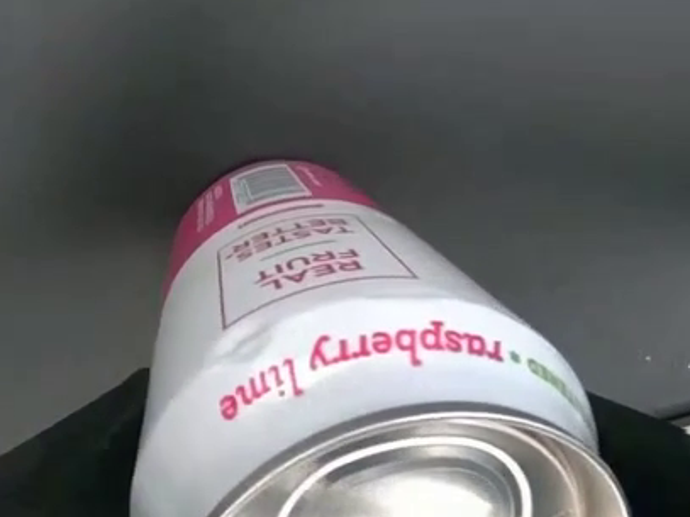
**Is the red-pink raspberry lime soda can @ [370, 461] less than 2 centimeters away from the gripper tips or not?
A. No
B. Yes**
A.

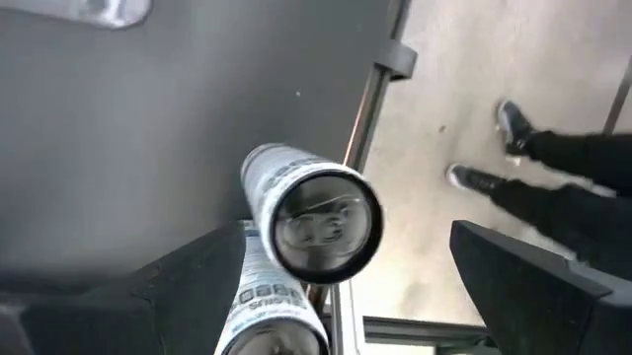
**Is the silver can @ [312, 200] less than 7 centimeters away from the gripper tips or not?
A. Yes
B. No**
A.

